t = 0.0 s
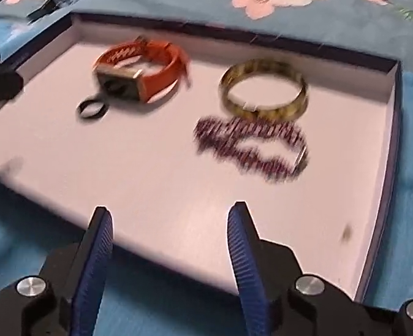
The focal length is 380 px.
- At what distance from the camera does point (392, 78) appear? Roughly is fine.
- 237 millimeters.
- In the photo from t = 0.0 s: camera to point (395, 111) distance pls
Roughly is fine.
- 208 millimeters.
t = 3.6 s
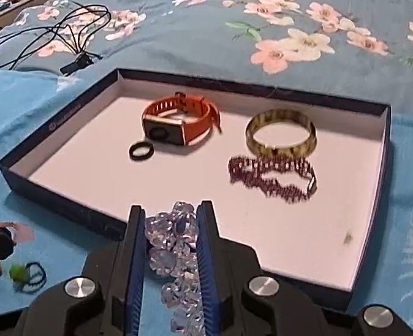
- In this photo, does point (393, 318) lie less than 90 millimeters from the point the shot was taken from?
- Yes.
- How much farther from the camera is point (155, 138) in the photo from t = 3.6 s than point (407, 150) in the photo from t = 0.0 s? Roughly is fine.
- 130 millimeters.
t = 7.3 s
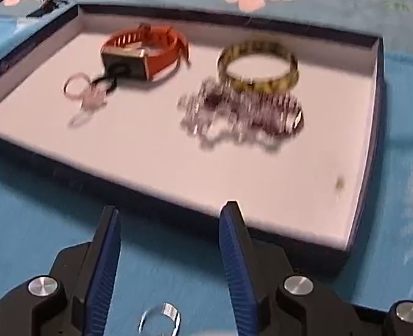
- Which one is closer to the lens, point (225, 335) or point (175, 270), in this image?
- Point (225, 335).
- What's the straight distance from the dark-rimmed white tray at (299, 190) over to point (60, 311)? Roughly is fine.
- 158 millimeters.
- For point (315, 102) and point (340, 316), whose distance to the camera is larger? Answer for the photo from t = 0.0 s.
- Point (315, 102).
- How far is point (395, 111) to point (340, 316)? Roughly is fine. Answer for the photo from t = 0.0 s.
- 174 millimeters.
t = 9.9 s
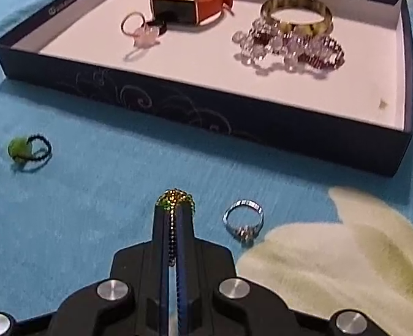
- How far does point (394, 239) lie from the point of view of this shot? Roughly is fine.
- 160 millimeters.
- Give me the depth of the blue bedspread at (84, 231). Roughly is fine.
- 177 millimeters.
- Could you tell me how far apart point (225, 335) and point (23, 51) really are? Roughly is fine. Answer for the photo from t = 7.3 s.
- 295 millimeters.
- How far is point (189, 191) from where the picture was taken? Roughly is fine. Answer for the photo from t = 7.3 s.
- 214 millimeters.
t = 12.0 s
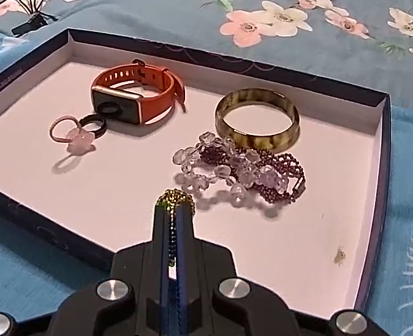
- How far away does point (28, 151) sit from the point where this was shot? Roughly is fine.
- 256 millimeters.
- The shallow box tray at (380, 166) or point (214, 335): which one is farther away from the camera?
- The shallow box tray at (380, 166).
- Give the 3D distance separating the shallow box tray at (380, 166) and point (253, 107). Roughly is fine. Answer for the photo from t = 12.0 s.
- 111 millimeters.
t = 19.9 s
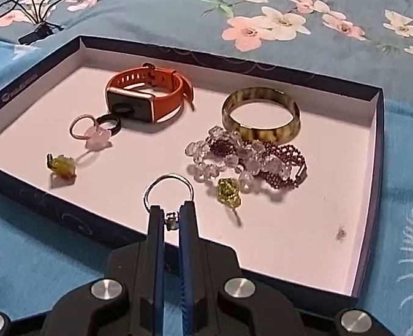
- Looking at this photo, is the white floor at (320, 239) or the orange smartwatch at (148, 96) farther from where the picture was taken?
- The orange smartwatch.
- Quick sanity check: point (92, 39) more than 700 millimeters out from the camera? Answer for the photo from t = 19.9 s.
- No.
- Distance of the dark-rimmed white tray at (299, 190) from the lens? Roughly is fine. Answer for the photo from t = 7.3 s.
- 207 millimeters.
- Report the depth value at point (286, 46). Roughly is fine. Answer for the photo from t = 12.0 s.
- 485 millimeters.
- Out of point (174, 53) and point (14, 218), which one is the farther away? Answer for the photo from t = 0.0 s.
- Point (174, 53).
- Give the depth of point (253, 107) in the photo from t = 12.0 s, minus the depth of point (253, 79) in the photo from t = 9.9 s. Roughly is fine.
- 41 millimeters.
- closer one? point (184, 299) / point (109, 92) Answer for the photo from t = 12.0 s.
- Point (184, 299).
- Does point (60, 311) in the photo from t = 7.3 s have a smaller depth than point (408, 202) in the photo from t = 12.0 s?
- Yes.
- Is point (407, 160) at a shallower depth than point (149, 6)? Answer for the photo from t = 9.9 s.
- Yes.
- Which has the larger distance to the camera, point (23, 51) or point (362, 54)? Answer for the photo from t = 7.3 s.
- Point (23, 51).
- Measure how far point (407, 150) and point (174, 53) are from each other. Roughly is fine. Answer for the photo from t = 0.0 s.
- 182 millimeters.
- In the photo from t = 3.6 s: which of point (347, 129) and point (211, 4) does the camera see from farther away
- Point (211, 4).
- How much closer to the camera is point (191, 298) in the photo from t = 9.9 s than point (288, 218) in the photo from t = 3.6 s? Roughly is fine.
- 181 millimeters.
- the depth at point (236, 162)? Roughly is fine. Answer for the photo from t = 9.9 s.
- 201 millimeters.
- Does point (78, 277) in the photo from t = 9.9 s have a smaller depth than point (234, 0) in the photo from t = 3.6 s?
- Yes.
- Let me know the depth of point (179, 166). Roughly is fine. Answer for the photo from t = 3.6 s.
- 319 millimeters.
